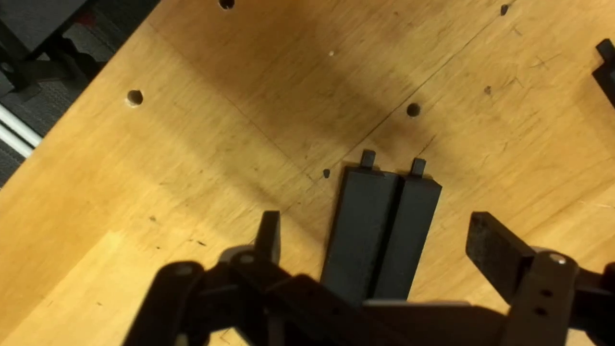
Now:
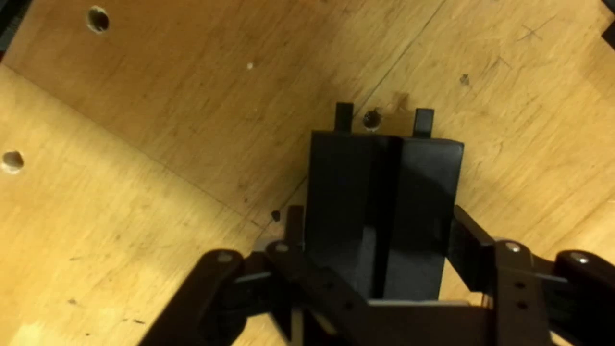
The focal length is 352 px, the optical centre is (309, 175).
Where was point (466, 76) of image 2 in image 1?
[489, 87]
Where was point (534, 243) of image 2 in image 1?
[518, 226]
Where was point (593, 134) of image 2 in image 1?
[574, 147]
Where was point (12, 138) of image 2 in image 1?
[138, 80]
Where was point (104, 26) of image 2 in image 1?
[230, 5]
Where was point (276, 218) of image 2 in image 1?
[326, 175]
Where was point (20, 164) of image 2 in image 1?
[139, 101]
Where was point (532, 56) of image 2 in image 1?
[539, 81]
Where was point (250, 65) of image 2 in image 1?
[331, 53]
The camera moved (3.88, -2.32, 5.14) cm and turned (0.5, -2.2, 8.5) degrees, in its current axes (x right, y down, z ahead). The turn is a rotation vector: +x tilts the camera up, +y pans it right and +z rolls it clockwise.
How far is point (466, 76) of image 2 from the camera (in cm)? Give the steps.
Match in image 1: (489, 87)
Lens distortion: small
With the camera's turn undone = (489, 87) rotated by (-0.5, 2.2, -8.5) degrees = (491, 61)
Parallax in x = 491 - 466 = 25 px
Pixels from centre = 491 - 309 = 182 px
Depth = (focal length × move right - pixels from centre × move ahead) / parallax = (352 × 3.88 - 182 × 5.14) / 25 = (1365.76 - 935.48) / 25 = 430.28 / 25 = 17.2 cm
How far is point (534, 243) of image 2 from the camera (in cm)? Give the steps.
Match in image 1: (518, 226)
Lens distortion: small
With the camera's turn undone = (518, 226) rotated by (-0.5, 2.2, -8.5) degrees = (543, 197)
Parallax in y = 197 - 243 = -46 px
Pixels from centre = 197 - 175 = 22 px
Depth = (focal length × move down - pixels from centre × move ahead) / parallax = (352 × (-2.32) - 22 × 5.14) / (-46) = (-816.64 - 113.08) / (-46) = -929.72 / (-46) = 20.2 cm
